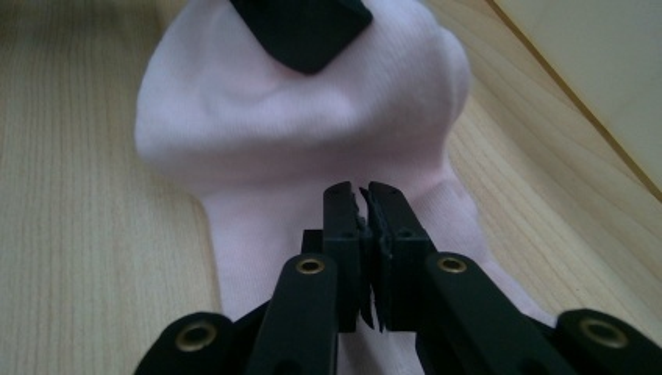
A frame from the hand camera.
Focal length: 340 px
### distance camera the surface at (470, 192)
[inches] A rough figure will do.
Looks like 5in.

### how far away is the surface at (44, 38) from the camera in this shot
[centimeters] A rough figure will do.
Estimated at 16cm.

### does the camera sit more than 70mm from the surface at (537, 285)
yep

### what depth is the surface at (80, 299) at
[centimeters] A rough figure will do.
Roughly 10cm from the viewpoint.

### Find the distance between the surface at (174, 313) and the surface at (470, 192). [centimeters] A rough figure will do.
I'd say 11cm.

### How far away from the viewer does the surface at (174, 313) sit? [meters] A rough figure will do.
0.10m from the camera.

